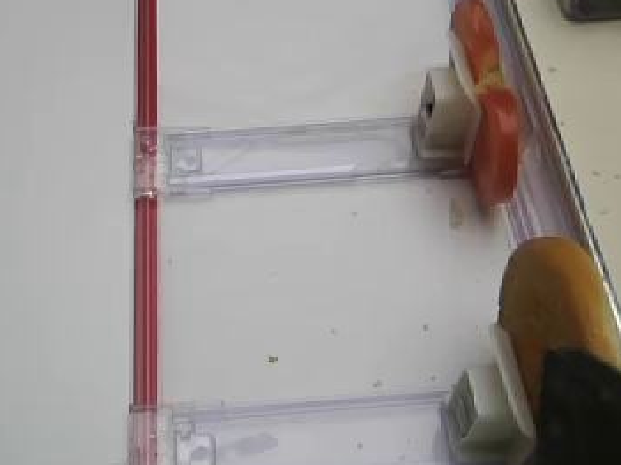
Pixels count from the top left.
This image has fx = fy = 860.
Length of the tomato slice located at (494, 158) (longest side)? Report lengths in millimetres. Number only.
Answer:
47
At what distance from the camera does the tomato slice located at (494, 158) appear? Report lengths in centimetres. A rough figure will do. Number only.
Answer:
34
